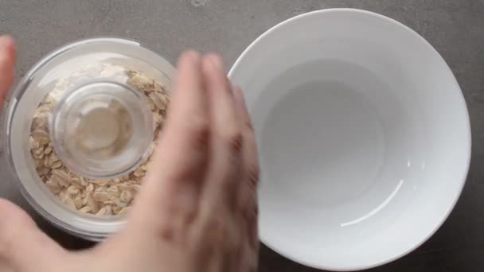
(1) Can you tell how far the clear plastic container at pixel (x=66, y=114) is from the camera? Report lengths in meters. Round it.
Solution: 0.48 m.
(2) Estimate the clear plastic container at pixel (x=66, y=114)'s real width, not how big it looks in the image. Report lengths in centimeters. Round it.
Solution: 12 cm.
